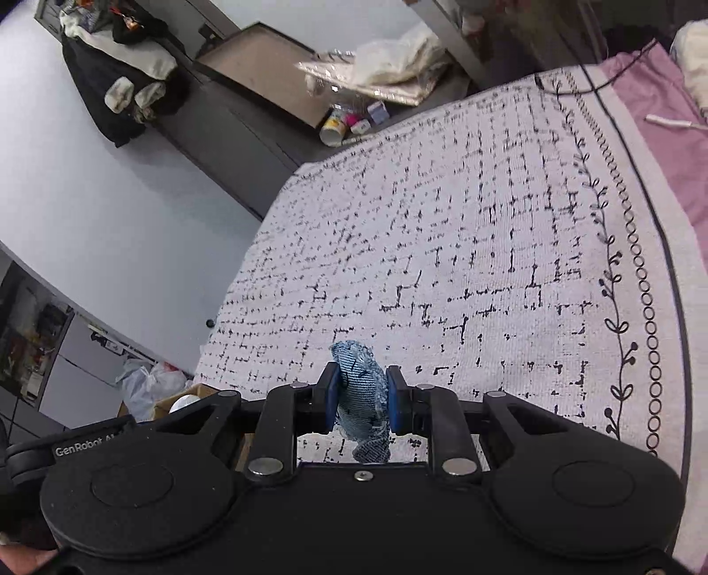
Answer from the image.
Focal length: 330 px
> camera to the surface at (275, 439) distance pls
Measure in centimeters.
About 6.7 cm
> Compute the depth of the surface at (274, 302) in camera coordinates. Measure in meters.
About 0.481 m
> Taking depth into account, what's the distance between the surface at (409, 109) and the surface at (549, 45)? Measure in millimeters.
About 396 mm
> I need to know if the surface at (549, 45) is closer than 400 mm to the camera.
No
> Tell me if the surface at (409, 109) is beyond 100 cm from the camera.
No
